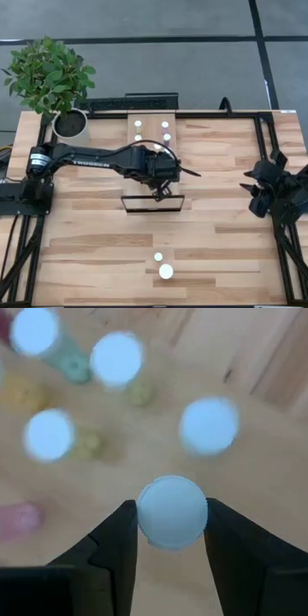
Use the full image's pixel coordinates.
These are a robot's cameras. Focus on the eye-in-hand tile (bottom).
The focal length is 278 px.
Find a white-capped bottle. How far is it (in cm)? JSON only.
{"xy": [172, 512], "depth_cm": 10.0}
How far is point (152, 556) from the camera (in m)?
0.192
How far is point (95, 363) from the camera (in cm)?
13.7
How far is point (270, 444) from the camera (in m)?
0.181
